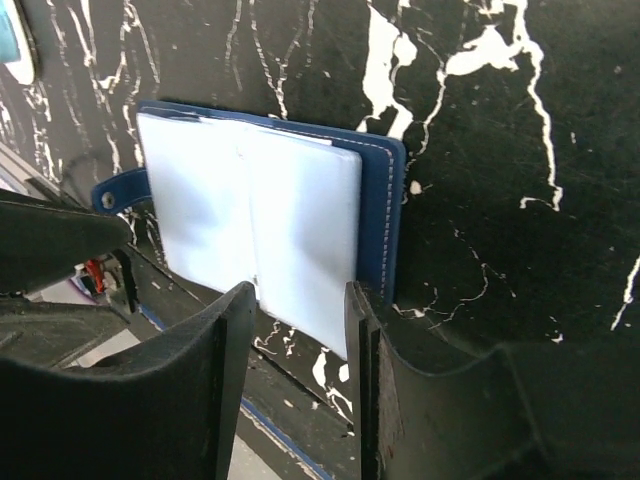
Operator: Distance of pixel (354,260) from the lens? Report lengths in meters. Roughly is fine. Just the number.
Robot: 0.15
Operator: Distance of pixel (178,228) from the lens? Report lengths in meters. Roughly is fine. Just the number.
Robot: 0.22
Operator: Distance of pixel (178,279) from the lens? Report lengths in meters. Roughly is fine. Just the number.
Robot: 0.29
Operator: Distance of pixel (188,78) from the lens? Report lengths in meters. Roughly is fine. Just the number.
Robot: 0.19
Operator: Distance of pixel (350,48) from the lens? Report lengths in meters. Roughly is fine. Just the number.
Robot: 0.13
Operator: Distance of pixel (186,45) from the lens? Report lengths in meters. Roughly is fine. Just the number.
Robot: 0.18
